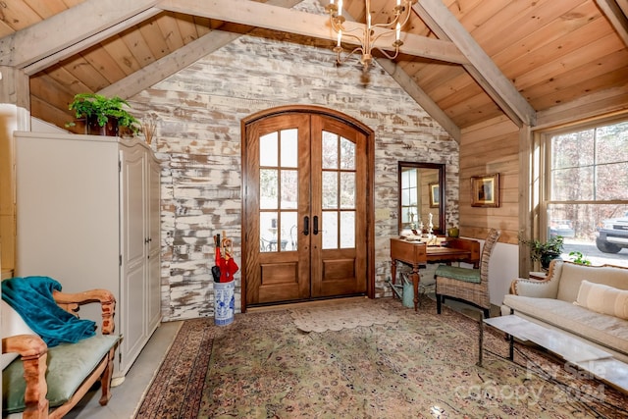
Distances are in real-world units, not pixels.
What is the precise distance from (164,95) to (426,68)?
328 cm

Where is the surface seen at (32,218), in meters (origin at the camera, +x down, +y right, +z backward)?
(0.06, -1.91, -2.07)

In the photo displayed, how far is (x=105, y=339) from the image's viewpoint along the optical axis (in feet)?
6.32

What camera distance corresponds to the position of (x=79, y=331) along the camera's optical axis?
1.87 meters

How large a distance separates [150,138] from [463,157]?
13.9 feet

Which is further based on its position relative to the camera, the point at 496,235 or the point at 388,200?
the point at 388,200

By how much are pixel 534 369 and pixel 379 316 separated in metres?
1.50

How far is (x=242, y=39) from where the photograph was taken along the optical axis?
3650 mm

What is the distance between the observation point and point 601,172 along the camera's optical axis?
309cm

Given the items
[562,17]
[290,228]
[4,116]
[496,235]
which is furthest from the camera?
[290,228]

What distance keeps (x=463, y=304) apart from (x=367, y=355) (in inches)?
77.5

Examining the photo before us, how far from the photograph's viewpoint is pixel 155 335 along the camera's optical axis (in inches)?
120

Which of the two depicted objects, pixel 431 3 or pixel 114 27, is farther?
pixel 431 3

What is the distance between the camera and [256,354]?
2.65m

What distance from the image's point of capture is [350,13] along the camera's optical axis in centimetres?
402

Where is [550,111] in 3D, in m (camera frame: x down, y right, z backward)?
(-1.12, 2.71, -3.48)

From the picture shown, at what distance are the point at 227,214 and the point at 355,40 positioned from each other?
232cm

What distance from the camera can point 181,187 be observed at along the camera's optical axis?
3432 millimetres

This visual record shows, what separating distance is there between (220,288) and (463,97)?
3.90 m

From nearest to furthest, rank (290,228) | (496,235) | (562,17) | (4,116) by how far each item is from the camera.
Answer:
(4,116) < (562,17) < (496,235) < (290,228)

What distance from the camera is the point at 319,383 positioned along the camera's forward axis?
2250mm

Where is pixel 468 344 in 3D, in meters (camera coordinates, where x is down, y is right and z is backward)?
(1.25, 1.43, -2.81)
